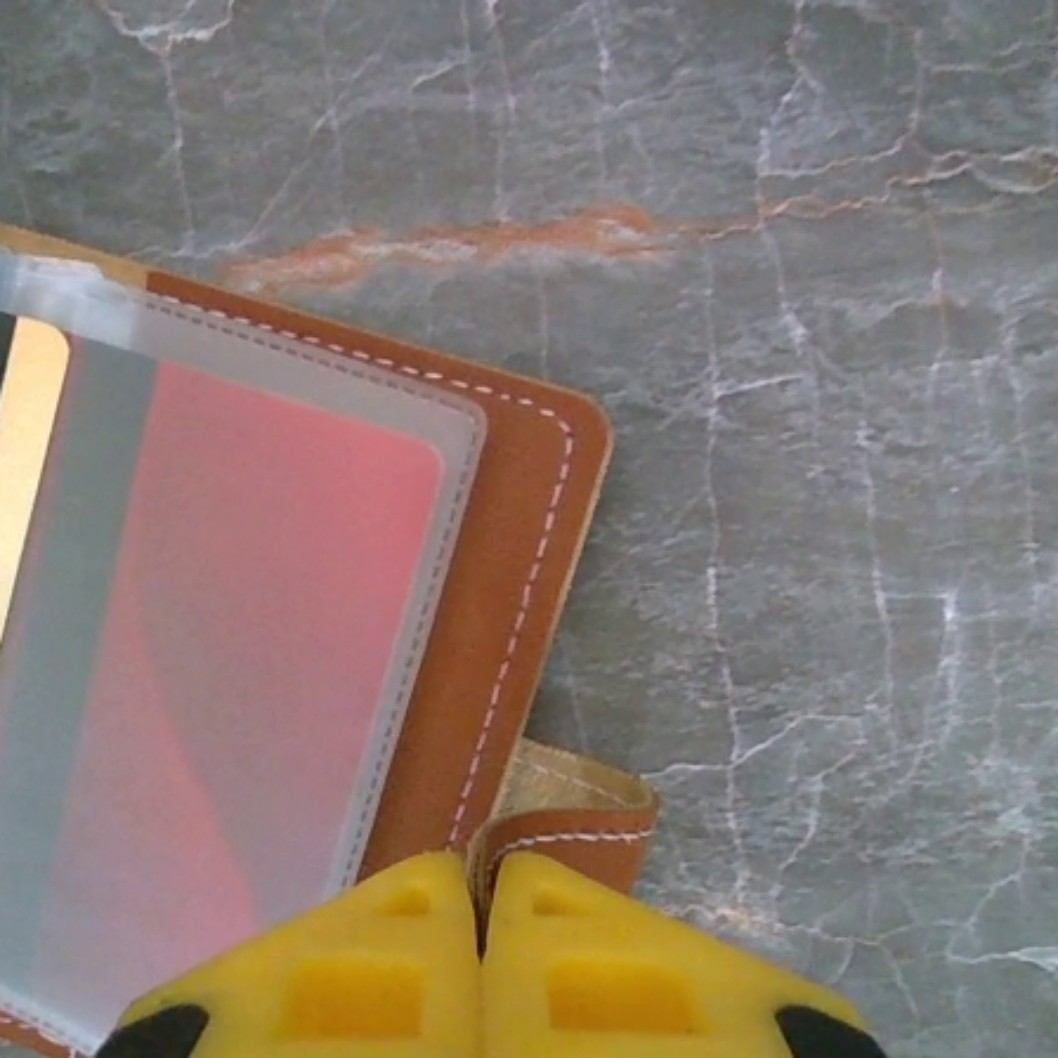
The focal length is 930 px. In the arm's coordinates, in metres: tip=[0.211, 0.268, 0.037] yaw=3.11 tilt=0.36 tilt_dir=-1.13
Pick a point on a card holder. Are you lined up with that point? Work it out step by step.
Card holder: at (527, 570)
Where the gripper would land: (511, 852)
Gap right in the image ≈ 0.002 m
Gap up in the image ≈ 0.032 m
Image right, in the arm's axes = (cos(yaw), sin(yaw)) = (cos(3.11), sin(3.11)) = (-1.000, 0.032)
Image up, in the arm's axes = (-sin(yaw), cos(yaw)) = (-0.032, -1.000)
Move = gap right * image right + gap up * image up = 0.002 * (-1.000, 0.032) + 0.032 * (-0.032, -1.000) = (-0.003, -0.032) m
Goal = tip + move = (0.211, 0.268) + (-0.003, -0.032) = (0.208, 0.236) m
Distance to move = sqrt((-0.003)^2 + (-0.032)^2) = 0.032 m
Lined up (within 0.02 m)? 0.032 >= 0.02, so no
